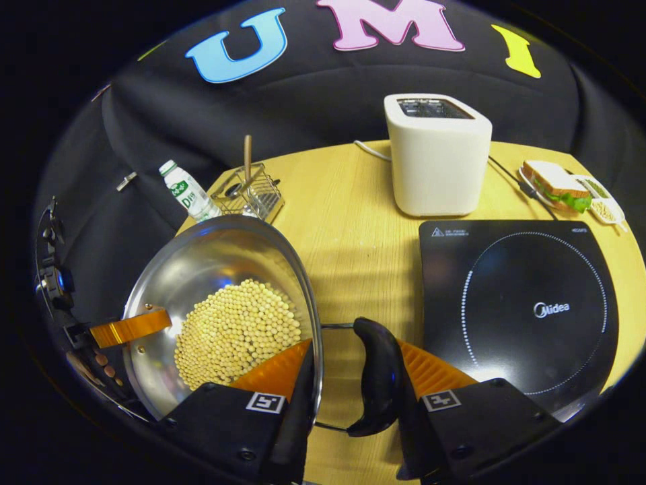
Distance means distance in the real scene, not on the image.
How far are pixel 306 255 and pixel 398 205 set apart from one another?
6.63 inches

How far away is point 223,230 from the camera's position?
0.697 feet

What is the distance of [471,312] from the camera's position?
15.5 cm

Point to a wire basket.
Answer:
(252, 192)

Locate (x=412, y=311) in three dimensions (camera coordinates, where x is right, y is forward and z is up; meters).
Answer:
(0.100, 0.221, -0.090)

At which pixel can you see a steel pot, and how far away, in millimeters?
(207, 263), 241 millimeters

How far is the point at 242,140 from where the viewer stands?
67.4 centimetres

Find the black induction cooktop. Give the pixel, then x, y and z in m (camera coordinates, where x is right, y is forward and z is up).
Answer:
[525, 304], at (0.192, 0.131, -0.067)

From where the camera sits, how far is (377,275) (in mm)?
270

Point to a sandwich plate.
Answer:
(558,185)

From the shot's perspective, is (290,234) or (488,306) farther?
(290,234)

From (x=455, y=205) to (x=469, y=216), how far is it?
4.6 centimetres

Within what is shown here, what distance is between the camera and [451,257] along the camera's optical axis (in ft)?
0.655

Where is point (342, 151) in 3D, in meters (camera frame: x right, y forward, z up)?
(0.044, 0.525, 0.271)

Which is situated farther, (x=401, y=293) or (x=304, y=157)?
(x=304, y=157)

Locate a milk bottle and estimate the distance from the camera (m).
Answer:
(188, 192), 0.365 m

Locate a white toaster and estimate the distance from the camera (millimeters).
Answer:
[436,155], 206 millimeters

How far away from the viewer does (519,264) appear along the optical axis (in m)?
0.158

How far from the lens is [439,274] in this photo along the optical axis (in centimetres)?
19.3

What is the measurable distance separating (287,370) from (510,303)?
203mm

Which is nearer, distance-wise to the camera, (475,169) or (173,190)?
(475,169)

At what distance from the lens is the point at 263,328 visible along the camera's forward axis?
0.197m

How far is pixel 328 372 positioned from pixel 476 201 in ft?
1.073
